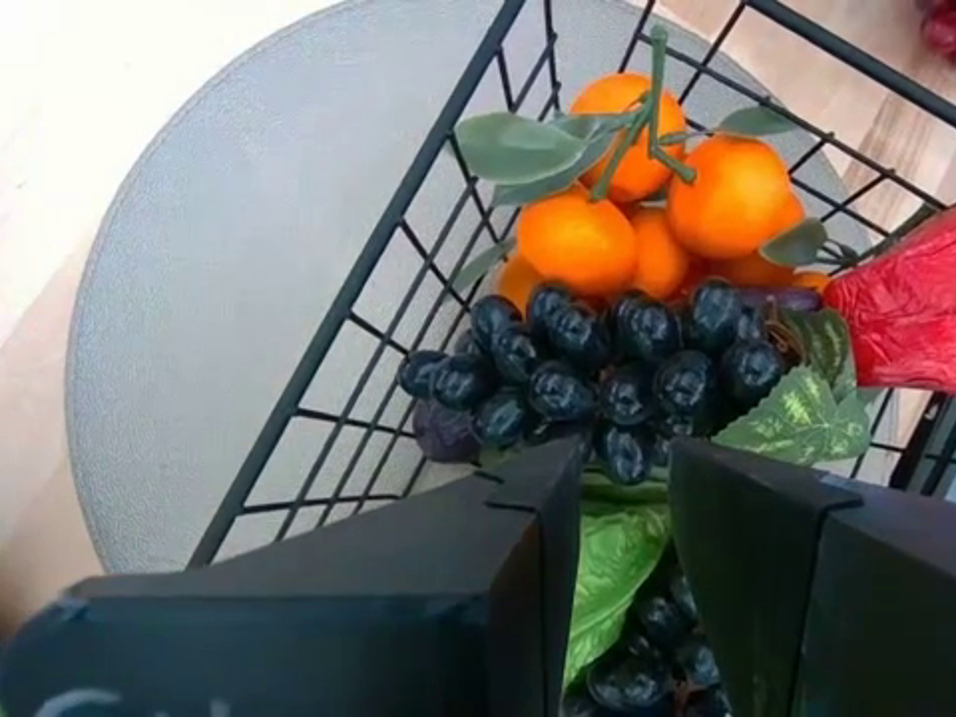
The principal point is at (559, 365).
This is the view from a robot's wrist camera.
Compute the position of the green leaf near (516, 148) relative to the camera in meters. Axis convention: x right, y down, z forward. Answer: -0.014, -0.070, 0.207
